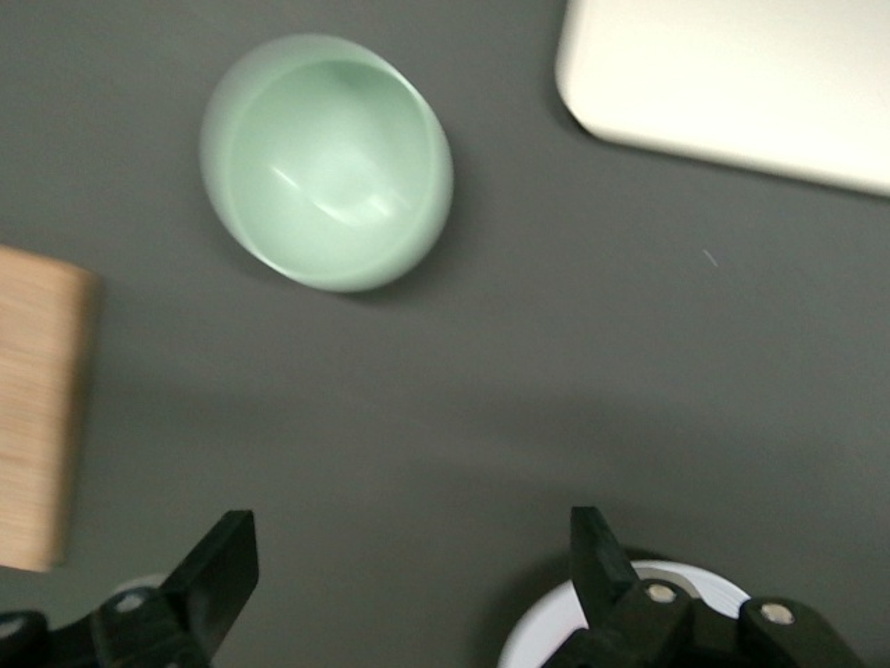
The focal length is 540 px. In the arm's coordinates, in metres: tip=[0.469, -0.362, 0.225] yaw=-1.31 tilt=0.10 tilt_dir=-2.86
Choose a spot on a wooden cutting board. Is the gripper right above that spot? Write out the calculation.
Wooden cutting board: pixel (45, 292)
Spot straight below the gripper: (434, 368)
Offset right in the picture ≈ -0.265 m
Offset up in the picture ≈ 0.060 m
Picture right, in the arm's axes = (cos(yaw), sin(yaw)) = (cos(-1.31), sin(-1.31)) = (0.258, -0.966)
Picture up, in the arm's axes = (-sin(yaw), cos(yaw)) = (0.966, 0.258)
Move = offset right · picture right + offset up · picture up = -0.265 · (0.258, -0.966) + 0.060 · (0.966, 0.258) = (-0.010, 0.271) m
Target = tip + move = (0.469, -0.362) + (-0.010, 0.271) = (0.459, -0.091) m
Distance to move = √((-0.010)² + 0.271²) = 0.271 m
Lined up (within 0.02 m)? 0.271 ≥ 0.02, so no
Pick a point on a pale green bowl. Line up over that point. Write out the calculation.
Pale green bowl: pixel (326, 159)
Spot straight below the gripper: (434, 368)
Offset right in the picture ≈ -0.069 m
Offset up in the picture ≈ 0.145 m
Picture right, in the arm's axes = (cos(yaw), sin(yaw)) = (cos(-1.31), sin(-1.31)) = (0.258, -0.966)
Picture up, in the arm's axes = (-sin(yaw), cos(yaw)) = (0.966, 0.258)
Move = offset right · picture right + offset up · picture up = -0.069 · (0.258, -0.966) + 0.145 · (0.966, 0.258) = (0.122, 0.104) m
Target = tip + move = (0.469, -0.362) + (0.122, 0.104) = (0.591, -0.258) m
Distance to move = √(0.122² + 0.104²) = 0.160 m
Already lined up (within 0.02 m)? 0.160 ≥ 0.02, so no
